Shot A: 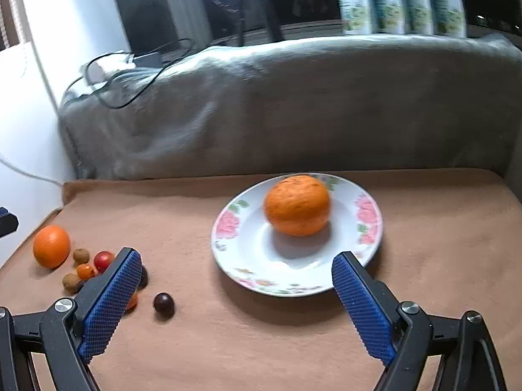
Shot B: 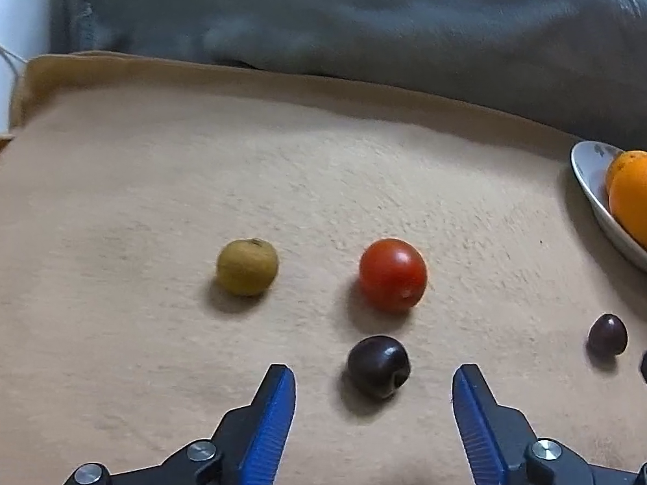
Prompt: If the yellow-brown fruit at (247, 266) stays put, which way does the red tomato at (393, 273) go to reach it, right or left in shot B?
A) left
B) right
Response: A

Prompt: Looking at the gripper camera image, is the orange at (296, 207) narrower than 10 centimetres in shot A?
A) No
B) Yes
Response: B

